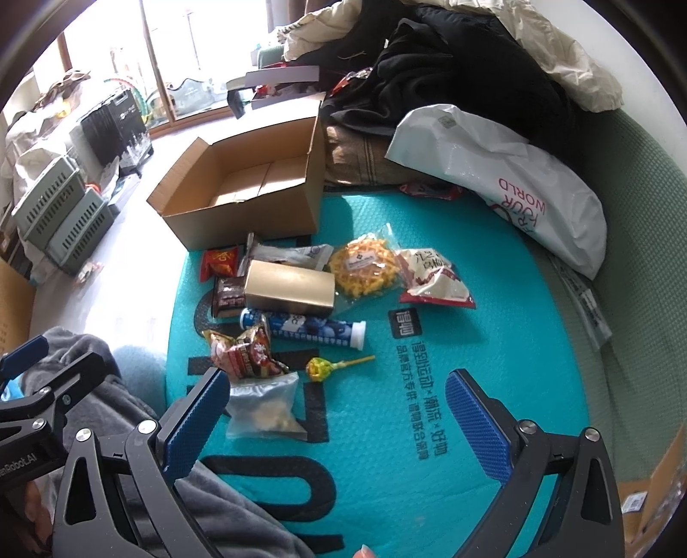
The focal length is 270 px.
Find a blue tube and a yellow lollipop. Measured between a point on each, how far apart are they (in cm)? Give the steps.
Blue tube: pixel (313, 328), depth ≈ 28.4 cm
Yellow lollipop: pixel (320, 368), depth ≈ 26.7 cm
Difference in the image plane ≈ 4.0 cm
Depth difference = 28.4 - 26.7 = 1.7 cm
Total distance = √(difference in the image plane² + depth difference²) = √(4.0² + 1.7²) = 4.3 cm
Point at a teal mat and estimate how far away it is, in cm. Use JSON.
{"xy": [493, 329], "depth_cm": 30.2}
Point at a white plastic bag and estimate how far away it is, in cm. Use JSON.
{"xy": [507, 189], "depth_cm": 31.6}
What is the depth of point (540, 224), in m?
0.32
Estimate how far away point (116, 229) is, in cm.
103.4
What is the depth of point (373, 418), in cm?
25.7
